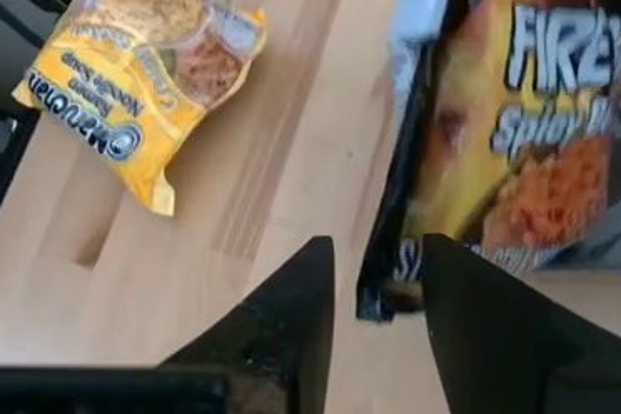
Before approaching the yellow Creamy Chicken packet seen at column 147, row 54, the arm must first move 11 cm left and 1 cm up.
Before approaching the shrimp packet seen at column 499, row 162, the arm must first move 3 cm right and 1 cm up.
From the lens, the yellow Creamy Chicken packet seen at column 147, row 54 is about 29 cm away.
